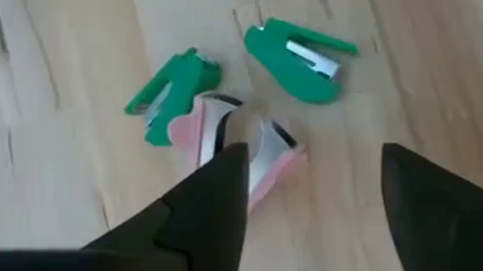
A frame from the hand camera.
Prompt: quick one: in the image, would the pink staple remover at (197, 128) go down or up to get to the green staple remover at (188, 75)?
(a) down
(b) up
Response: b

Prompt: Which sideways direction, as seen in the image, moves the gripper away from the green staple remover at (188, 75)?
(a) right
(b) left
Response: a

Prompt: are your jaws left of the pink staple remover at (197, 128)?
(a) Yes
(b) No
Response: b

